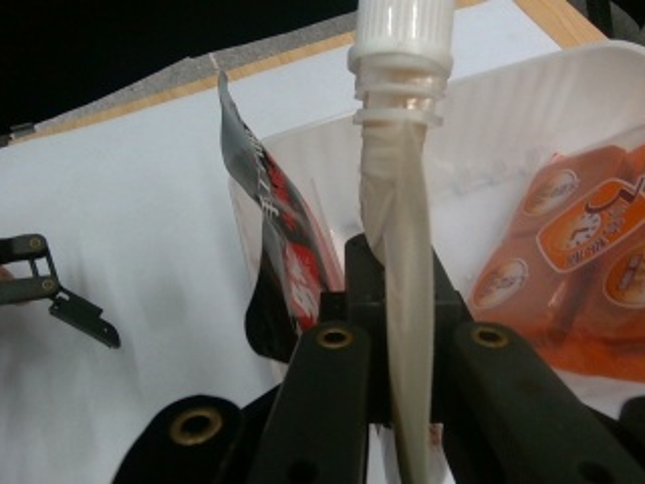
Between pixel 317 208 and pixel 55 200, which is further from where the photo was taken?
pixel 55 200

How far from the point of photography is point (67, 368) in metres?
0.278

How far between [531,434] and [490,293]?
18.6 cm

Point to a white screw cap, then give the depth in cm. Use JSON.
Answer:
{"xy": [402, 31], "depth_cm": 8.0}

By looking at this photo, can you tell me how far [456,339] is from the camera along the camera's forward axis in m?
0.072

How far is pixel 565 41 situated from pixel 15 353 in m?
0.494

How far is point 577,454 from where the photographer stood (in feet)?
0.156

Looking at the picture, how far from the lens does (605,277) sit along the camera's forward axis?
0.169 meters

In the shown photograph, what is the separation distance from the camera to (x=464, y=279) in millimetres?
272

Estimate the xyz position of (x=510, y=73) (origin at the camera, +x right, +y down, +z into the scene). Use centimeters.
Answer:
(10.3, -9.1, 23.2)

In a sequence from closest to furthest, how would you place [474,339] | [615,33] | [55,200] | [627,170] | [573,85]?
1. [474,339]
2. [627,170]
3. [573,85]
4. [55,200]
5. [615,33]

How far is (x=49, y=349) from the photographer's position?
285mm

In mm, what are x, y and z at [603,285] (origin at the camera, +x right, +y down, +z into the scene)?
(112, 17, 167)

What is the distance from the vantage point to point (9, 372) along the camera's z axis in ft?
0.923

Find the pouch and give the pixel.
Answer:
(406, 212)

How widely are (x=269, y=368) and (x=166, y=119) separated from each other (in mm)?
232

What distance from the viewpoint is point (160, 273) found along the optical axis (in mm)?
302

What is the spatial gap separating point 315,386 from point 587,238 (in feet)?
0.594

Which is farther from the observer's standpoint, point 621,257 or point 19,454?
point 19,454
